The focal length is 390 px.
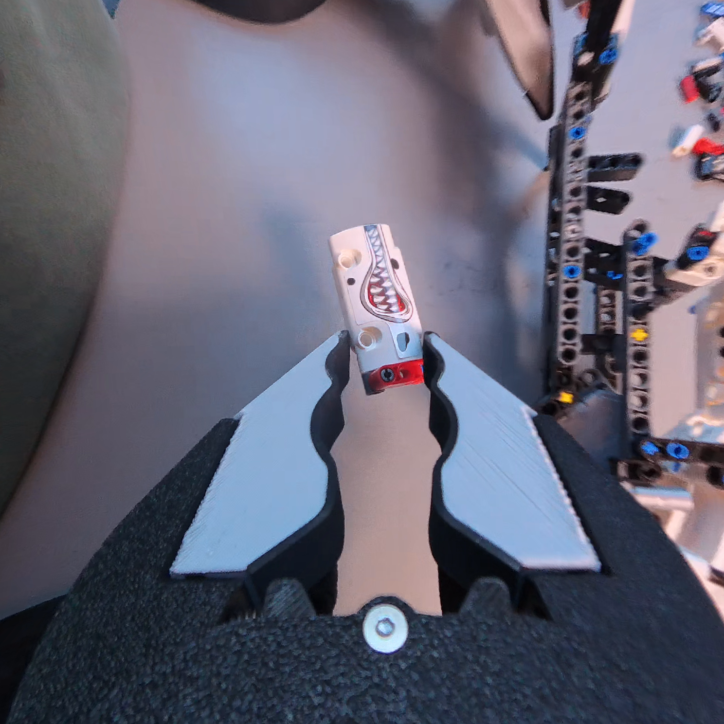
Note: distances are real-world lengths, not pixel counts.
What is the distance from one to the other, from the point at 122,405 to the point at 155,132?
0.517ft

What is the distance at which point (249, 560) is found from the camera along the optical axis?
64 mm

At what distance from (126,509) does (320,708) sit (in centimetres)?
17.9

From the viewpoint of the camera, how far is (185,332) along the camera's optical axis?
20.8 centimetres

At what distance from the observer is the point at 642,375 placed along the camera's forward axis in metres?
0.134

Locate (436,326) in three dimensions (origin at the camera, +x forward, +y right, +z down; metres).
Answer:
(0.203, 0.040, -0.018)

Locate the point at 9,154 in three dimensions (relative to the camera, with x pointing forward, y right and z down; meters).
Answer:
(0.179, -0.146, -0.086)

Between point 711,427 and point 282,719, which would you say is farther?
point 711,427

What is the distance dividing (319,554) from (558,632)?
4.0cm

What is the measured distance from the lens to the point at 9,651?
15.8 centimetres

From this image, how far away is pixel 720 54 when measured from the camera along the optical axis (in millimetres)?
237

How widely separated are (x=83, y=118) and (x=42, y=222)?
0.062 m

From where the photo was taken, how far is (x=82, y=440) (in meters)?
0.197

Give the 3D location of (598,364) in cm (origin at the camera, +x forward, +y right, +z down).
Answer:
(15.3, 9.7, 0.1)

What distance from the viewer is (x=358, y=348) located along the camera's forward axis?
147 mm

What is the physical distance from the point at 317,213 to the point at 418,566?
0.188m

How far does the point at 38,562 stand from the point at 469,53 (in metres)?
0.355

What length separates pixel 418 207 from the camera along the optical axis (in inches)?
8.67

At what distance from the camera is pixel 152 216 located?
0.226 meters
